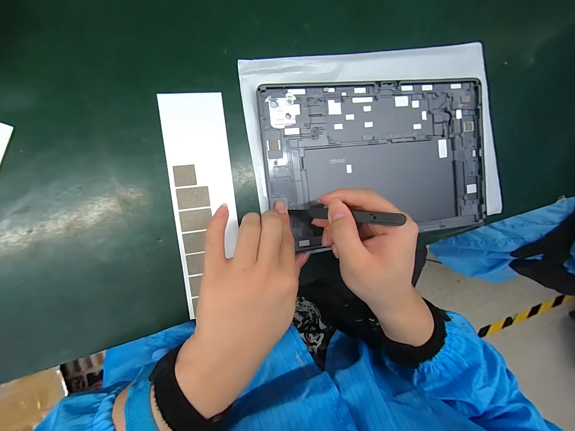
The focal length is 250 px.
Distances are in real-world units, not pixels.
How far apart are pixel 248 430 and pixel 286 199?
196 mm

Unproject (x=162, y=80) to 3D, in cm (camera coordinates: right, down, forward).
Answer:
(-11.8, -12.8, 23.2)

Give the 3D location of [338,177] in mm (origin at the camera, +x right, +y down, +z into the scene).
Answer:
(55, -41, 264)

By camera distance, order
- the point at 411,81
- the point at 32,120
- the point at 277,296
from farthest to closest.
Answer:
the point at 411,81 → the point at 32,120 → the point at 277,296

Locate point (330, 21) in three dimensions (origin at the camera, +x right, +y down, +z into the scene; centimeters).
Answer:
(4.5, -20.4, 25.8)

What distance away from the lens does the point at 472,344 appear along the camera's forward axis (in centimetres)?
25.3

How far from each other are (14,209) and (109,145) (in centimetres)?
9.4

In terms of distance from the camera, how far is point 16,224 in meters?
0.21

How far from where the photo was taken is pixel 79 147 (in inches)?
8.73

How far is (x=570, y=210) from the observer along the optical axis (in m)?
0.45

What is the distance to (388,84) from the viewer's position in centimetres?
26.2

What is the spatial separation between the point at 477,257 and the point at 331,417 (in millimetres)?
592

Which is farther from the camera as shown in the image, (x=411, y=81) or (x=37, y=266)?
(x=411, y=81)

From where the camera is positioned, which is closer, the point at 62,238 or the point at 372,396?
the point at 372,396

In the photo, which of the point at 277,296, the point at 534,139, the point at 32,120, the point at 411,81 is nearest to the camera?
the point at 277,296

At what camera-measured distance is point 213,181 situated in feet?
0.79

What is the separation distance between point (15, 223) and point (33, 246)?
2.3cm

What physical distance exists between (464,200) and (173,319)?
34.7 cm

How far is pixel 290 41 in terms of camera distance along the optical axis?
0.823ft

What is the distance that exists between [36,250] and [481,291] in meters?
1.47

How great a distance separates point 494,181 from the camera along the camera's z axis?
11.56 inches

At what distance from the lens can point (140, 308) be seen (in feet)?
0.77

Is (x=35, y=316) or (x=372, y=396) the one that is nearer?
(x=372, y=396)
